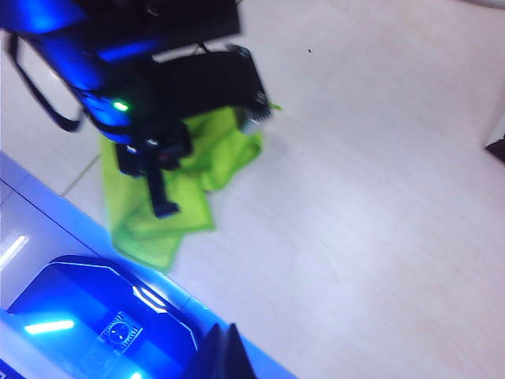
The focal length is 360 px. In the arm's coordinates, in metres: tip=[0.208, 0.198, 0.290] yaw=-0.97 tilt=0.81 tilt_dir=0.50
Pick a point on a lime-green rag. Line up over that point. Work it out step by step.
Lime-green rag: at (147, 240)
Where the gripper would land: (221, 293)
Error right in the picture ≈ -0.074 m
Error up in the picture ≈ 0.048 m
Picture right, in the arm's axes = (cos(yaw), sin(yaw)) = (cos(-0.97), sin(-0.97)) = (0.565, -0.825)
Picture up, in the arm's axes = (-sin(yaw), cos(yaw)) = (0.825, 0.565)
Move = error right · picture right + error up · picture up = -0.074 · (0.565, -0.825) + 0.048 · (0.825, 0.565) = (-0.002, 0.088) m
Goal = tip + move = (0.208, 0.198) + (-0.002, 0.088) = (0.206, 0.286) m
Distance to move = √((-0.002)² + 0.088²) = 0.088 m
Already lined up (within 0.02 m)? 0.088 ≥ 0.02, so no
